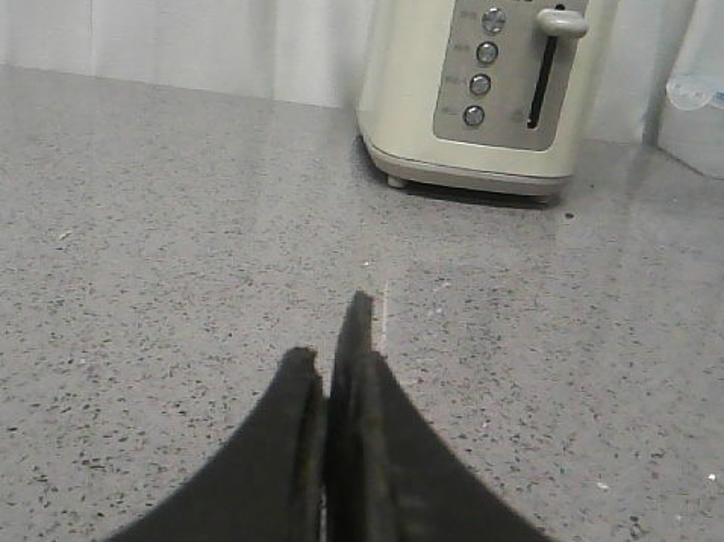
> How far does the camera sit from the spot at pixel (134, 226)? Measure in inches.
About 15.9 inches from the camera.
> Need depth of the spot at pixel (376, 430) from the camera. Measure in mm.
Depth: 88 millimetres.
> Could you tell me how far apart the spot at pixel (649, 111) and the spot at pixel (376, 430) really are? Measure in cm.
I'd say 76.6 centimetres.
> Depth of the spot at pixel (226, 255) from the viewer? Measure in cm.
About 38.5 centimetres.
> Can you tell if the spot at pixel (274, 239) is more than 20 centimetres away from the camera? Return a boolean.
true
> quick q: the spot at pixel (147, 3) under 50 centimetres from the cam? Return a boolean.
false
